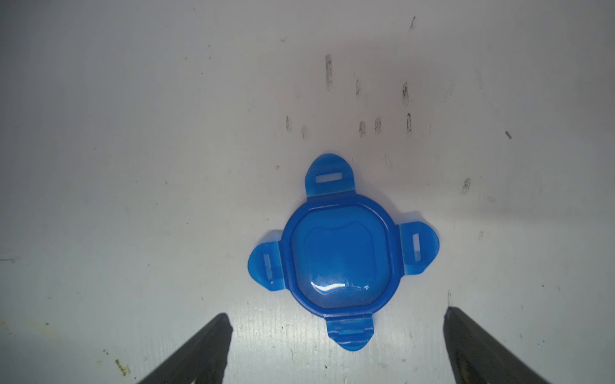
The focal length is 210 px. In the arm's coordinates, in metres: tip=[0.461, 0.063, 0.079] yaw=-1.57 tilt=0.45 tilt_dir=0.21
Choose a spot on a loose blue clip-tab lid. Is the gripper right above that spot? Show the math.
Loose blue clip-tab lid: pixel (339, 256)
Where the gripper would land: (333, 278)
Offset right in the picture ≈ 0.004 m
Offset up in the picture ≈ 0.014 m
Picture right, in the arm's axes = (cos(yaw), sin(yaw)) = (cos(-1.57), sin(-1.57)) = (0.001, -1.000)
Picture up, in the arm's axes = (-sin(yaw), cos(yaw)) = (1.000, 0.001)
Move = offset right · picture right + offset up · picture up = 0.004 · (0.001, -1.000) + 0.014 · (1.000, 0.001) = (0.014, -0.004) m
Goal = tip + move = (0.461, 0.063) + (0.014, -0.004) = (0.475, 0.059) m
Distance to move = √(0.014² + (-0.004)²) = 0.015 m
Lined up (within 0.02 m)? 0.015 < 0.02, so yes
